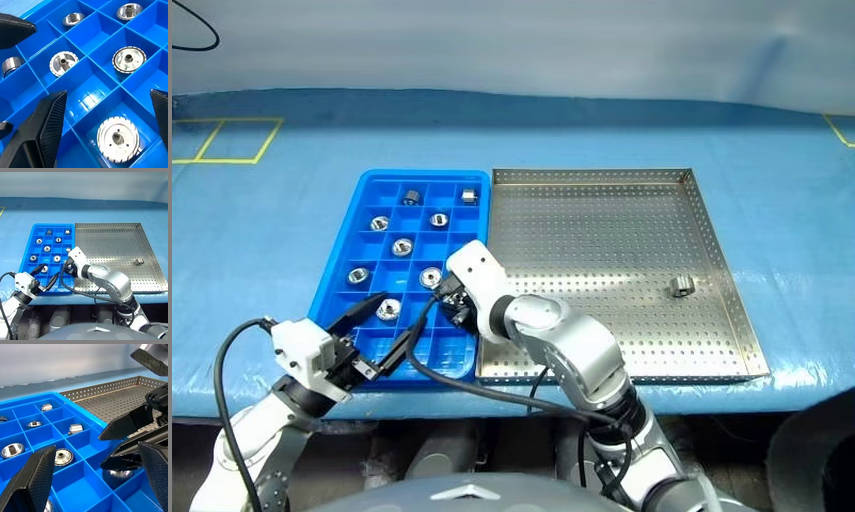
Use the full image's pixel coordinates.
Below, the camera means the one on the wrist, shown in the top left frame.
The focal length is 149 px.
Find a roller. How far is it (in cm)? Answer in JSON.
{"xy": [118, 139], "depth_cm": 15.2}
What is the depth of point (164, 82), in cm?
19.1
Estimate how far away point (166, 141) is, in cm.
8.1
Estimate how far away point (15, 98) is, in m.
0.216
